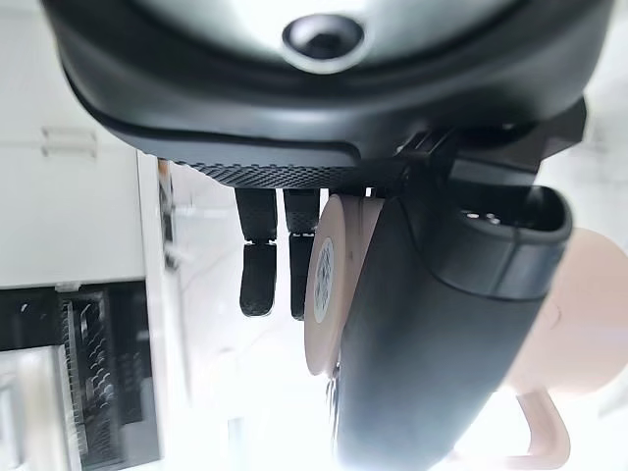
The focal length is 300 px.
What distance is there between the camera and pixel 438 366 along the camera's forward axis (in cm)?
7.2

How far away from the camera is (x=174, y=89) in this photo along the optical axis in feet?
0.167

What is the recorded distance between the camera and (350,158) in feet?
0.208

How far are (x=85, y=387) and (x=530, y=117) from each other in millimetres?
1112

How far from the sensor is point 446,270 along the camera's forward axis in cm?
6.1

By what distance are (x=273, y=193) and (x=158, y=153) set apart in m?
0.067

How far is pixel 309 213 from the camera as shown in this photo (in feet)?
0.484

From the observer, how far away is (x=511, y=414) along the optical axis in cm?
11.4

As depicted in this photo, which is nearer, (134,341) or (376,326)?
(376,326)

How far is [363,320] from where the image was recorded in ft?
0.255

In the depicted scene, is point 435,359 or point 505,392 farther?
point 505,392

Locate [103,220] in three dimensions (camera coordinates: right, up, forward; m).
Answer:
(-0.648, 0.079, 0.863)

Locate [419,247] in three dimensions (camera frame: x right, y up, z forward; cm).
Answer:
(1.9, 0.0, 6.3)

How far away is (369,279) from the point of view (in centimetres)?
7.7

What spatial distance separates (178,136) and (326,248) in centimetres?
6.0

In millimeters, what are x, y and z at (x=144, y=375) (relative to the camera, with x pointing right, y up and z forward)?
(-533, -372, 871)

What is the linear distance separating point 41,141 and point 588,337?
1.183 m

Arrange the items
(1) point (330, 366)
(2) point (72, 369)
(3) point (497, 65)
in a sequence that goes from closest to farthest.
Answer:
(3) point (497, 65) < (1) point (330, 366) < (2) point (72, 369)

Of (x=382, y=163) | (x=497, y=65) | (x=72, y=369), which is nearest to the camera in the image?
(x=497, y=65)

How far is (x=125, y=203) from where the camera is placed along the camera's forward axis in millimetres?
886

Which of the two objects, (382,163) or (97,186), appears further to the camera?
(97,186)

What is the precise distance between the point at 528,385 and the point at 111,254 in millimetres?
1033

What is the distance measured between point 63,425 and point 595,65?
840 mm
